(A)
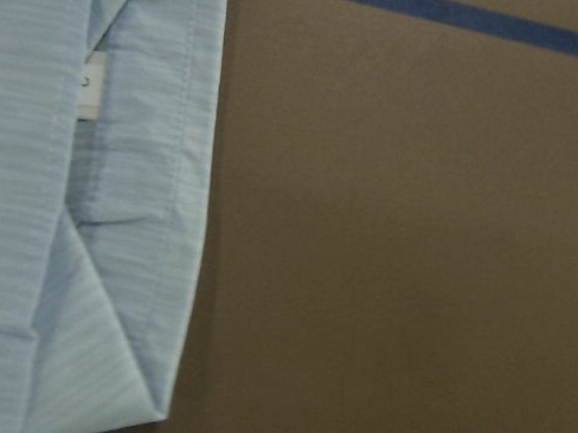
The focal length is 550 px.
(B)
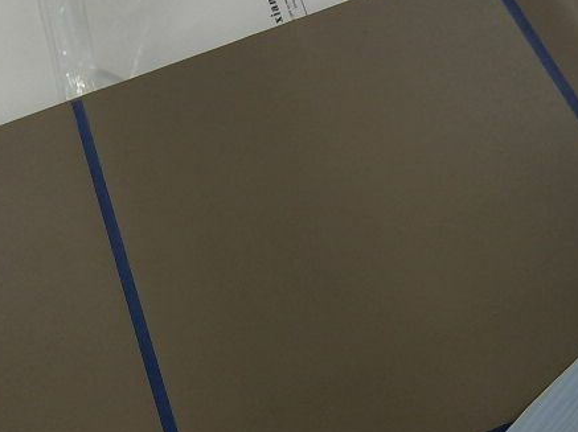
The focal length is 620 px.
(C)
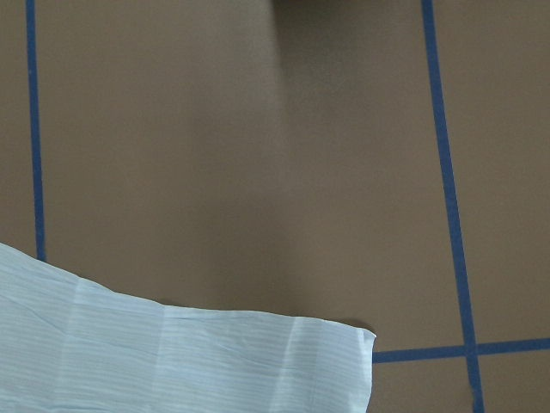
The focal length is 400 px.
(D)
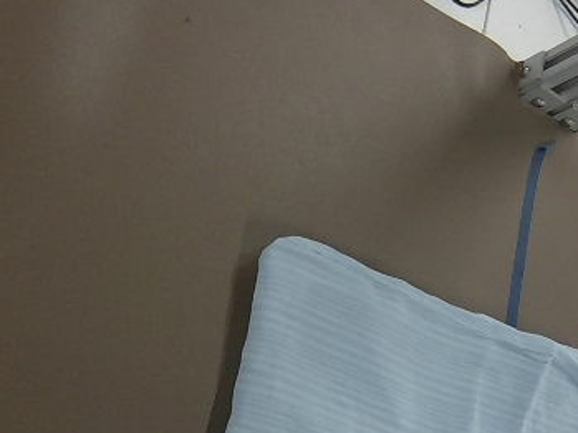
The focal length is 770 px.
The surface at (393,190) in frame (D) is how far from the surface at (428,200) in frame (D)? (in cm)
about 2.9 cm

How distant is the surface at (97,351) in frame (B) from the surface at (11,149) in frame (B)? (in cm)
about 19.6 cm

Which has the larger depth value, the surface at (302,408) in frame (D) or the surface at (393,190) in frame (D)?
the surface at (393,190) in frame (D)

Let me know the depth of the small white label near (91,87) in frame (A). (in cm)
about 19.6 cm

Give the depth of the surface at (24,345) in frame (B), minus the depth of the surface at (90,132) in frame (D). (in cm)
7.8 cm

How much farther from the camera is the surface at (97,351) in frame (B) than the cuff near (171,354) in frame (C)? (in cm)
9.3 cm

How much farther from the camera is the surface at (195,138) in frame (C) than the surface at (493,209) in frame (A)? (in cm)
18.1 cm

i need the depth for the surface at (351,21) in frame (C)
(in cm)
about 38.3 cm

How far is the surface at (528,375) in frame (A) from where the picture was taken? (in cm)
about 20.9 cm

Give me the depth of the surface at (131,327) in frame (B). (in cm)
about 47.9 cm

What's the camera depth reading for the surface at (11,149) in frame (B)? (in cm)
about 54.6 cm

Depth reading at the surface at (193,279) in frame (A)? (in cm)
about 19.5 cm

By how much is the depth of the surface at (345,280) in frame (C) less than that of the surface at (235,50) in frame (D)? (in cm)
9.6 cm

